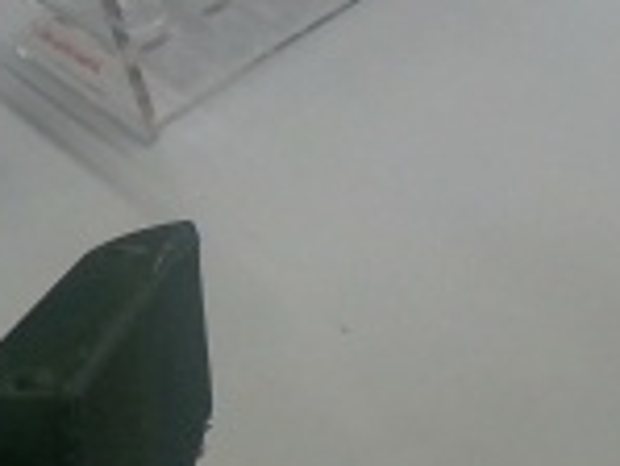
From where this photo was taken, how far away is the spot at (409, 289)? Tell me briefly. Depth: 23.5 centimeters.
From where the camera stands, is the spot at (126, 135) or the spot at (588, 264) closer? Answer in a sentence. The spot at (588, 264) is nearer.
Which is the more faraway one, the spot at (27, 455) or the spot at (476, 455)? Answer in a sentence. The spot at (476, 455) is further away.
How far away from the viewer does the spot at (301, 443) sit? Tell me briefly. Estimated at 20.8 centimeters.
